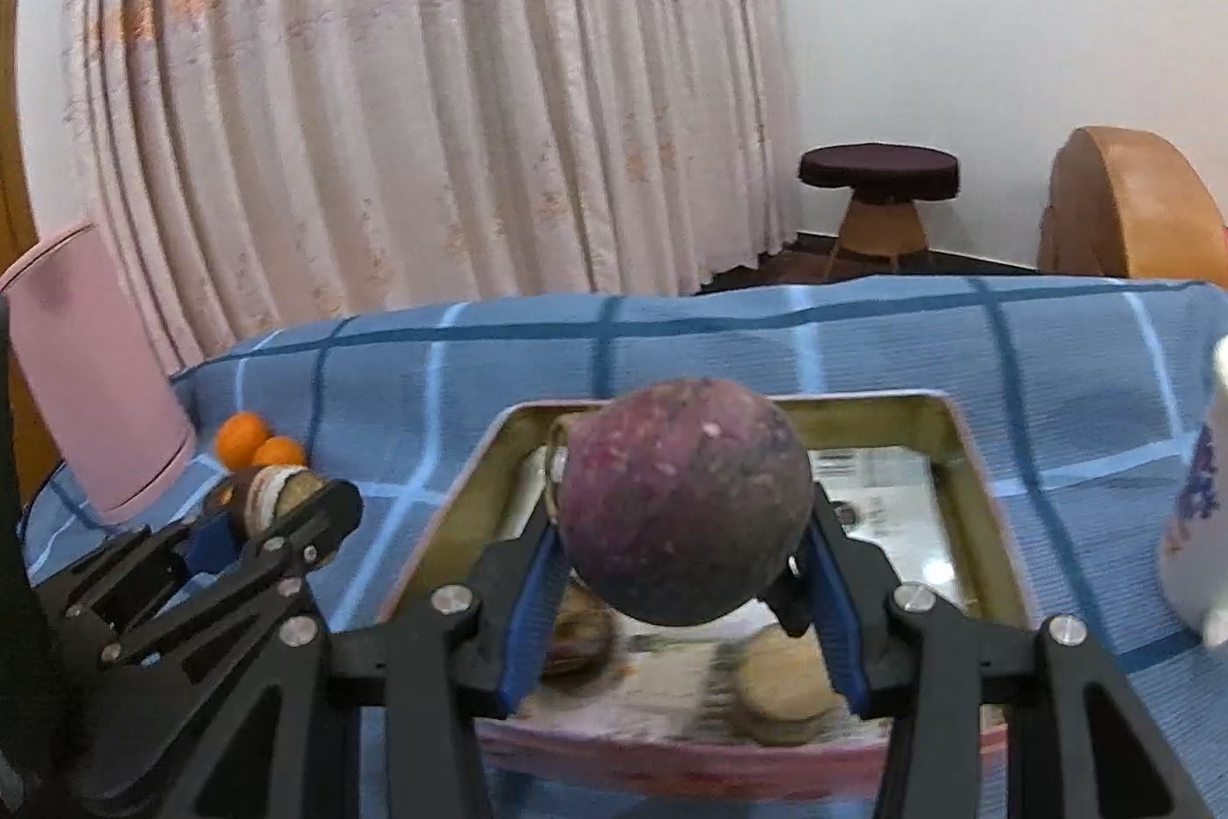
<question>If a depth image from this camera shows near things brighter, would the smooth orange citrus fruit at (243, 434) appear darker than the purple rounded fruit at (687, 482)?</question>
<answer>yes</answer>
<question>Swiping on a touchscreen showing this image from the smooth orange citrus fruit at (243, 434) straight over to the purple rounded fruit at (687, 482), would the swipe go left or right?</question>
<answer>right</answer>
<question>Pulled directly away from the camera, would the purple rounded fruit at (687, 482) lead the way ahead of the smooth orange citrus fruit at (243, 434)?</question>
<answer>no</answer>
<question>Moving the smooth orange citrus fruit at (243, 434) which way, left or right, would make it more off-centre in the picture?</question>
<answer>left</answer>
